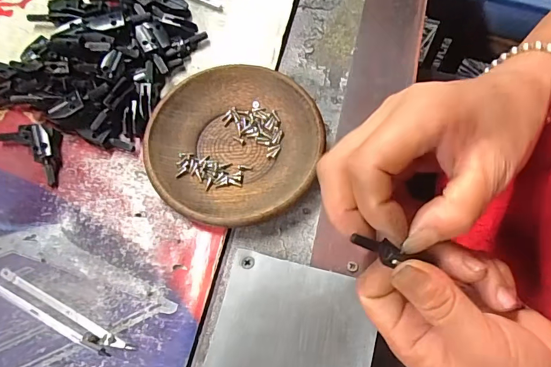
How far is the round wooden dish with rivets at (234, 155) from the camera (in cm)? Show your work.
Edge pixels: (143, 145), (325, 145)
Actual size ≈ 12.3 cm
Size in the image = 325 − 143 = 182 px
Focal length ≈ 410 px
Distance from the camera = focal length × actual size / size in the image = 410 × 12.3 / 182 = 27.7 cm
